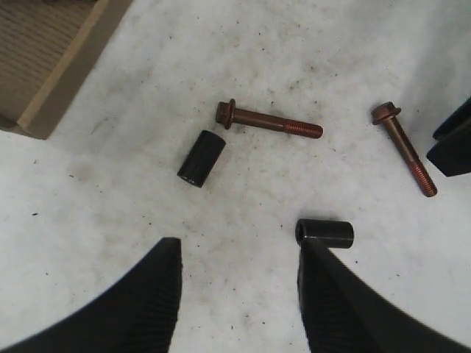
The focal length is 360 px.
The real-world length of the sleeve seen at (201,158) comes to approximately 35 millimeters.
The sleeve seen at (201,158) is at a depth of 223 millimeters.
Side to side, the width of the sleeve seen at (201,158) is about 17 millimeters.
